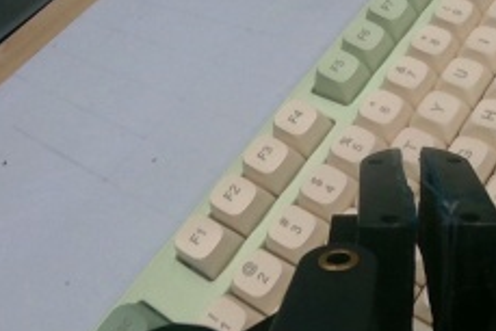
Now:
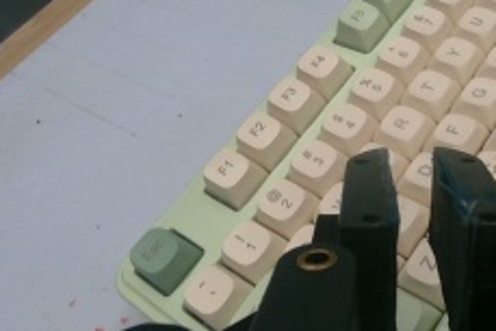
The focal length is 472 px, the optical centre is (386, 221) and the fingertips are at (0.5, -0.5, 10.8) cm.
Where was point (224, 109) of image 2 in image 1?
[200, 153]
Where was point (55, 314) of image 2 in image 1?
out of view
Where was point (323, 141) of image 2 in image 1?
[301, 207]
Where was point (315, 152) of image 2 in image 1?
[292, 219]
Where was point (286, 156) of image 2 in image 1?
[261, 224]
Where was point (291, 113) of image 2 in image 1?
[267, 175]
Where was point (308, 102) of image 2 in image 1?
[285, 163]
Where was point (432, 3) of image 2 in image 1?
[414, 52]
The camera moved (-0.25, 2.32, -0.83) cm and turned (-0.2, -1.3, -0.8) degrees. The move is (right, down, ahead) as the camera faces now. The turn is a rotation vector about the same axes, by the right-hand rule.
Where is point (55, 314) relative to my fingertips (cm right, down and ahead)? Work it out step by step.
In image 1: out of view, so can't triangulate
Depth ≈ 20.6 cm
Right of the camera ≈ -14.6 cm
Down from the camera ≈ 4.1 cm
Offset = (right, down, depth) − fingertips = (-14.6, 4.1, 20.6) − (0.5, -0.5, 10.8) = (-15.1, 4.6, 9.8) cm
Would the fingertips close on that exact spot? no
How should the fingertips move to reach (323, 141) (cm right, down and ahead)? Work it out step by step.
In image 1: (301, 207)
Lens distortion: small
Corrected for the turn = (301, 207) rotated by (0.2, 1.3, 0.8) degrees = (312, 204)
Parallax in y = 204 − 141 = 63 px
Pixels from centre = 204 − 221 = -17 px
Depth = (focal length × move down − pixels from centre × move ahead) / parallax = (472 × 2.32 − (-17) × (-0.83)) / 63 = (1095.04 − 14.11) / 63 = 1080.93 / 63 = 17.2 cm
Right of the camera = (x − centre x) × depth / focal length = (323 − 386) × 17.2 / 472 = -2.3 cm
Down from the camera = (y − centre y) × depth / focal length = (141 − 221) × 17.2 / 472 = -2.9 cm
Offset = (right, down, depth) − fingertips = (-2.3, -2.9, 17.2) − (0.5, -0.5, 10.8) = (-2.8, -2.4, 6.4) cm
Would the fingertips close on that exact spot? no
